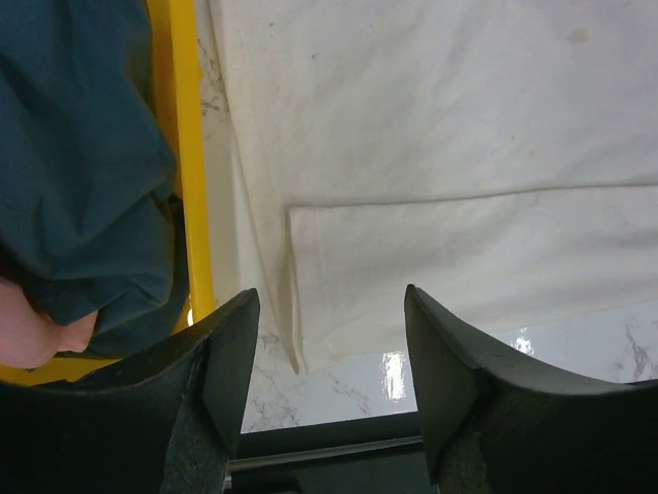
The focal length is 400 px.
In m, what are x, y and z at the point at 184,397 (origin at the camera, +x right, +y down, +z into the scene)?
(-0.029, 0.028, 0.076)

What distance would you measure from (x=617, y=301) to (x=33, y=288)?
16.25 inches

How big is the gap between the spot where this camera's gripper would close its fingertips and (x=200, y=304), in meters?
0.106

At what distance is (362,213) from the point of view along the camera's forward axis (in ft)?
0.969

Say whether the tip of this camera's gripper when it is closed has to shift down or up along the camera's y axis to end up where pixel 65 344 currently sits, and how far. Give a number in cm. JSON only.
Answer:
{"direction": "down", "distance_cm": 3.4}

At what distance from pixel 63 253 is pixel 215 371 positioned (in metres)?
0.137

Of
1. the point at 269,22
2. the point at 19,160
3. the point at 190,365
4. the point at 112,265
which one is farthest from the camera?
the point at 269,22

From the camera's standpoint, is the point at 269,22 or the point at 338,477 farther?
the point at 338,477

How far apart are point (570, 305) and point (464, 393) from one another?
0.986 feet

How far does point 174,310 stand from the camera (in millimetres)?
253

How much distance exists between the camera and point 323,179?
288mm

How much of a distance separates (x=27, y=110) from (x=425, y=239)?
9.88 inches

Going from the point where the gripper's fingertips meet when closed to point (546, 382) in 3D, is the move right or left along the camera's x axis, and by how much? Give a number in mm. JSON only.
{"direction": "right", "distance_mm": 37}

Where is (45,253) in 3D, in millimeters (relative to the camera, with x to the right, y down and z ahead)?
(-131, 2, 180)

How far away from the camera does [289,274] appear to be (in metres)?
0.293

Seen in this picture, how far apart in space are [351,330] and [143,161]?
0.599 ft

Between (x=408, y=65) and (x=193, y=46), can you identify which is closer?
(x=193, y=46)

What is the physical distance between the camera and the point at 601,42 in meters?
0.307

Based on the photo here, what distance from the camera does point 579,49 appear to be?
30.5 cm

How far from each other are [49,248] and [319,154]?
0.563ft

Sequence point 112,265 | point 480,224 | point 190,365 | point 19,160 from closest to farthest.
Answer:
1. point 190,365
2. point 19,160
3. point 112,265
4. point 480,224

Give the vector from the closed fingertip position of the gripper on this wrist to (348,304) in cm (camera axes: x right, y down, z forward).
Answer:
(1.2, 2.3, 15.3)

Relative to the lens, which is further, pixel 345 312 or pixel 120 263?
pixel 345 312

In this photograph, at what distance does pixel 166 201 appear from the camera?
0.241 metres

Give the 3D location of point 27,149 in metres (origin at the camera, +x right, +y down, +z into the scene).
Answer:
(-0.134, -0.043, 0.174)

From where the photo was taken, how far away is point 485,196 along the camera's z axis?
309 mm

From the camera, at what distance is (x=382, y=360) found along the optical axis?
313 mm
